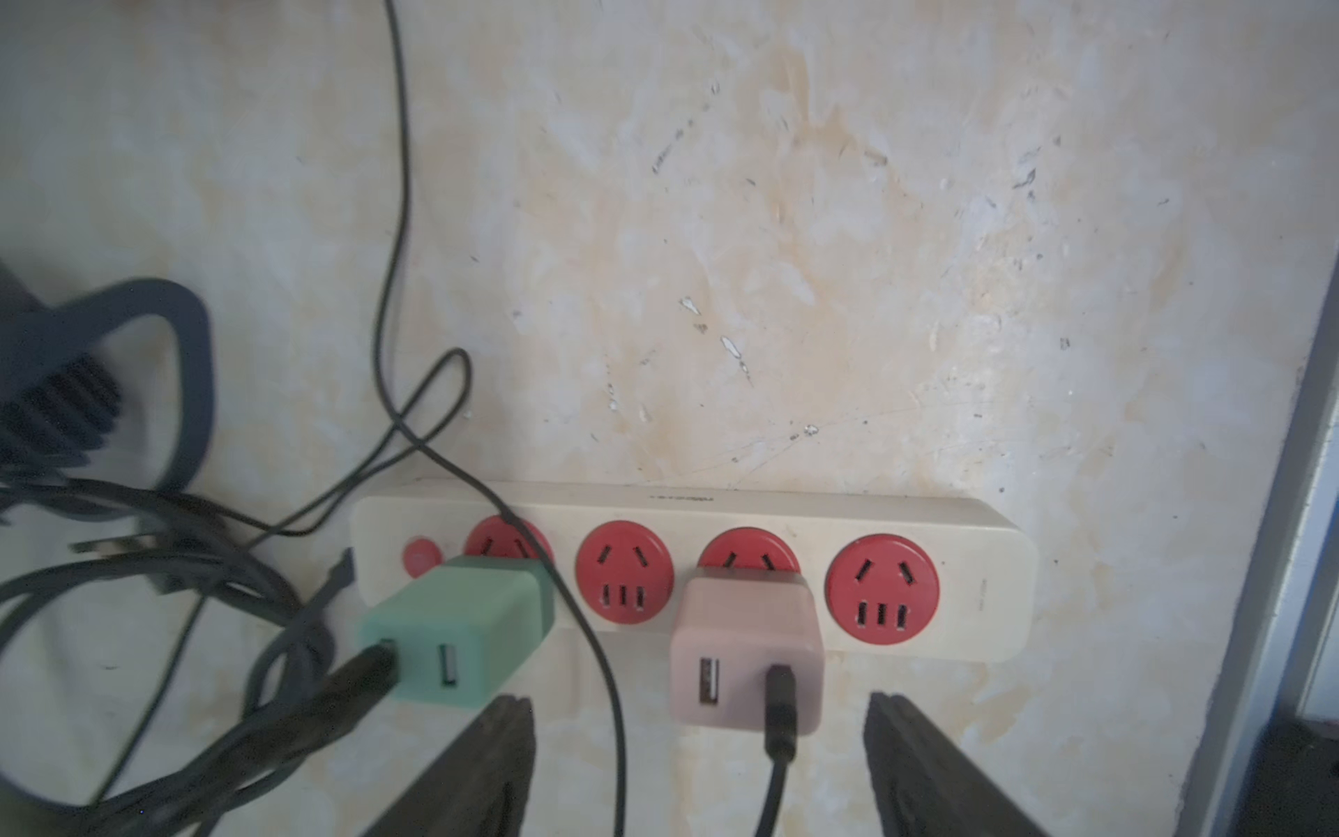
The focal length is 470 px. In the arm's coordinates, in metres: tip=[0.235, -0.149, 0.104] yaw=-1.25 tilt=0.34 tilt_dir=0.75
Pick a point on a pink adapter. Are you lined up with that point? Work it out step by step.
Pink adapter: pixel (746, 623)
Where the gripper would land: (699, 633)
Gap right in the picture ≈ 0.012 m
Gap up in the picture ≈ 0.001 m
Picture right, in the arm's axes = (cos(yaw), sin(yaw)) = (cos(-1.25), sin(-1.25)) = (0.315, -0.949)
Picture up, in the arm's axes = (-sin(yaw), cos(yaw)) = (0.949, 0.315)
Move = gap right × picture right + gap up × picture up = 0.012 × (0.315, -0.949) + 0.001 × (0.949, 0.315) = (0.005, -0.011) m
Goal = tip + move = (0.235, -0.149) + (0.005, -0.011) = (0.240, -0.160) m
Distance to move = √(0.005² + (-0.011)²) = 0.012 m
Lined up (within 0.02 m)? 0.012 < 0.02, so yes
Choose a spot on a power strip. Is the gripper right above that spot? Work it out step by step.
Power strip: pixel (415, 524)
Where the gripper would land: (699, 633)
Gap right in the picture ≈ -0.112 m
Gap up in the picture ≈ 0.009 m
Picture right, in the arm's axes = (cos(yaw), sin(yaw)) = (cos(-1.25), sin(-1.25)) = (0.315, -0.949)
Picture up, in the arm's axes = (-sin(yaw), cos(yaw)) = (0.949, 0.315)
Move = gap right × picture right + gap up × picture up = -0.112 × (0.315, -0.949) + 0.009 × (0.949, 0.315) = (-0.027, 0.109) m
Goal = tip + move = (0.235, -0.149) + (-0.027, 0.109) = (0.208, -0.040) m
Distance to move = √((-0.027)² + 0.109²) = 0.112 m
Lined up (within 0.02 m)? 0.112 ≥ 0.02, so no
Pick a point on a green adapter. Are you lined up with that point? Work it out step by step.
Green adapter: pixel (467, 620)
Where the gripper would land: (699, 633)
Gap right in the picture ≈ -0.062 m
Gap up in the picture ≈ 0.001 m
Picture right, in the arm's axes = (cos(yaw), sin(yaw)) = (cos(-1.25), sin(-1.25)) = (0.315, -0.949)
Picture up, in the arm's axes = (-sin(yaw), cos(yaw)) = (0.949, 0.315)
Move = gap right × picture right + gap up × picture up = -0.062 × (0.315, -0.949) + 0.001 × (0.949, 0.315) = (-0.019, 0.059) m
Goal = tip + move = (0.235, -0.149) + (-0.019, 0.059) = (0.216, -0.090) m
Distance to move = √((-0.019)² + 0.059²) = 0.062 m
Lined up (within 0.02 m)? 0.062 ≥ 0.02, so no
